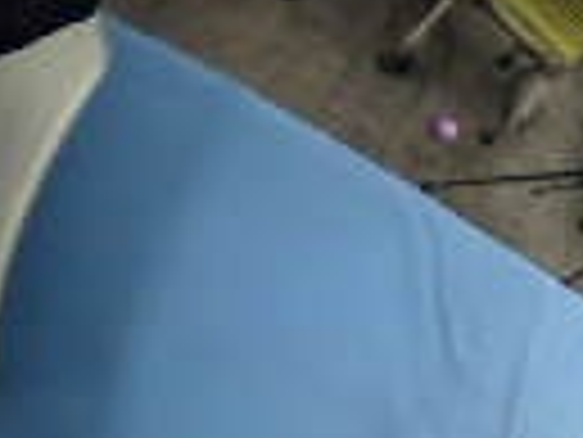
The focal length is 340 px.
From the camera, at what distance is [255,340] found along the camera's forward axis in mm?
278

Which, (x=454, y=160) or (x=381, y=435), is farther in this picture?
(x=454, y=160)

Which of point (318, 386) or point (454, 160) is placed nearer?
point (318, 386)

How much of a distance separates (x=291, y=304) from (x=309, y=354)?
4.5cm

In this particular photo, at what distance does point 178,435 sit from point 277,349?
0.358 feet

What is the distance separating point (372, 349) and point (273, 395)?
99 mm

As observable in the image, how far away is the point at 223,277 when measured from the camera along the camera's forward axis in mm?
290

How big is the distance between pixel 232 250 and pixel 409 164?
1.059 meters

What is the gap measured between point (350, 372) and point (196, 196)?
20.3 cm

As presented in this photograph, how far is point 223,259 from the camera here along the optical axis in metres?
0.296

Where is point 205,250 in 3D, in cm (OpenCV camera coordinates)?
(-7.1, 2.4, 29.5)

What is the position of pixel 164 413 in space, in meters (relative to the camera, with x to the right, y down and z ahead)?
(-0.111, 0.143, 0.250)

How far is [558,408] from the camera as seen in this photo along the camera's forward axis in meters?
0.296

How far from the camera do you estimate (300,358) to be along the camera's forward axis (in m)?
0.279

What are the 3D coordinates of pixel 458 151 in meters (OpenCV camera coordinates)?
(0.645, -0.302, 1.283)

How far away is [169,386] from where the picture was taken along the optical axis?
0.844 feet

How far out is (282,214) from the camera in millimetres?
317

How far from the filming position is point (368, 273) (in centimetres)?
31.4

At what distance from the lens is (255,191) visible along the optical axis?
1.045 ft

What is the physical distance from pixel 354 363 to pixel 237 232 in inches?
6.05
